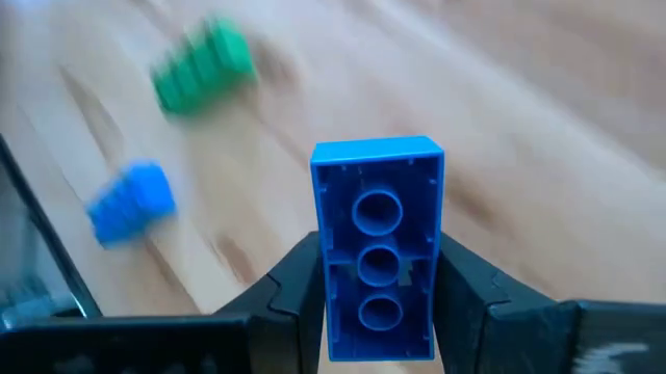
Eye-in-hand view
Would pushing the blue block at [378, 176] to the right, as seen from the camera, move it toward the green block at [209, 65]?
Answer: no
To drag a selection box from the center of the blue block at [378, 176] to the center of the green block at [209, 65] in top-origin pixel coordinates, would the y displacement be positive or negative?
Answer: negative
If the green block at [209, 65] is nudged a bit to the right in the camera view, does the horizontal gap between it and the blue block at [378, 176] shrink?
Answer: yes
